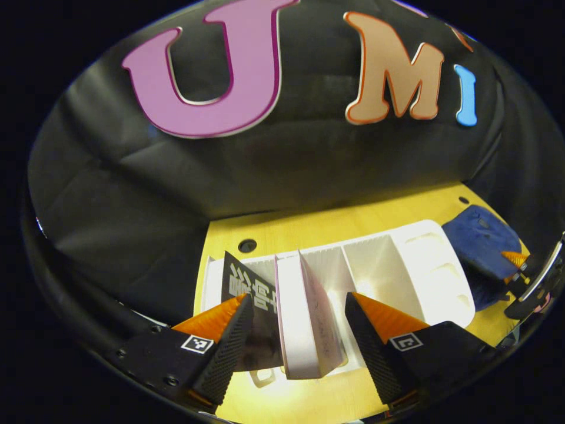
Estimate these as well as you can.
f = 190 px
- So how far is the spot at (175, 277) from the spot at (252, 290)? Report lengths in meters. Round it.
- 0.44 m
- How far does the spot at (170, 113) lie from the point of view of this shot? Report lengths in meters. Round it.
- 0.24 m
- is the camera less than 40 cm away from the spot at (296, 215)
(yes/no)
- no
